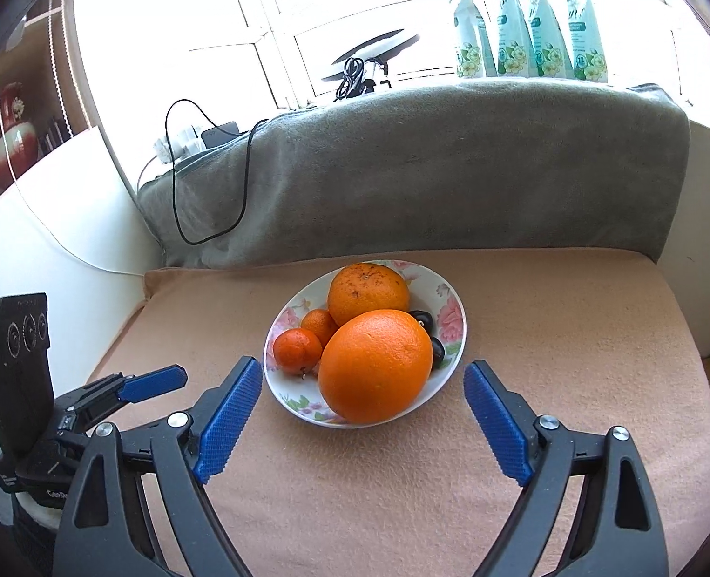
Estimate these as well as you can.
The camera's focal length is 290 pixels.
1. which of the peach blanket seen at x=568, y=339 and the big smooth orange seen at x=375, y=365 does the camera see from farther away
The peach blanket is further.
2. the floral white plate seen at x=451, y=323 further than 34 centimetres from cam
No
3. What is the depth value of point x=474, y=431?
Around 17.1 centimetres.
